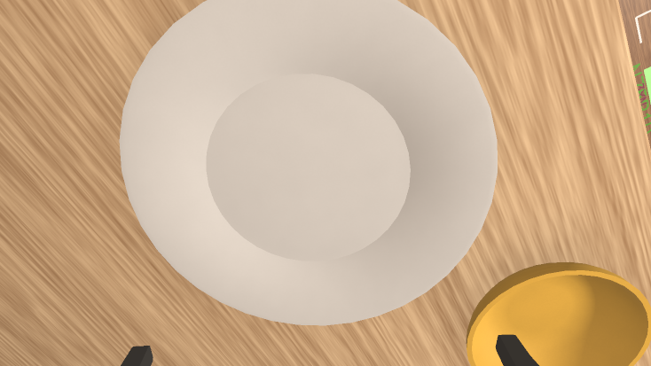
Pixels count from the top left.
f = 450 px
The spot at pixel 440,302: how far in front of the fingers, along the direction the hand points? I need it in millimetres. 130 millimetres
Is the plate located at 309,155 on the gripper's line, within 30 millimetres? Yes
Is the bowl located at 562,326 leftward or rightward of the gripper? Right
Is the spot at pixel 440,302 leftward or rightward of the gripper? Right
Determine the axial distance between the fingertips and the plate located at 309,155. I need it in millimetres. 130 millimetres
